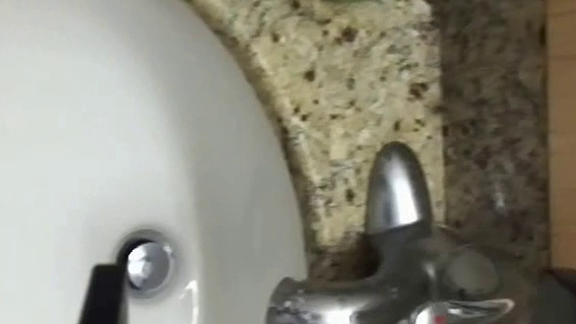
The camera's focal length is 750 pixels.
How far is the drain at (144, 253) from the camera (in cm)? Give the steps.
Real size ≈ 5.1 cm
Endpoints: (137, 232), (159, 292)
Apparent size = √((159 − 137)² + (292 − 232)²) = 64 px
Depth = focal length × real size ÷ apparent size = 750 × 5.1 ÷ 64 = 59.8 cm
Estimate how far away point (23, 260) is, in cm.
52.0
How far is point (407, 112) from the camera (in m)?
0.48
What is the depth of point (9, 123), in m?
0.49
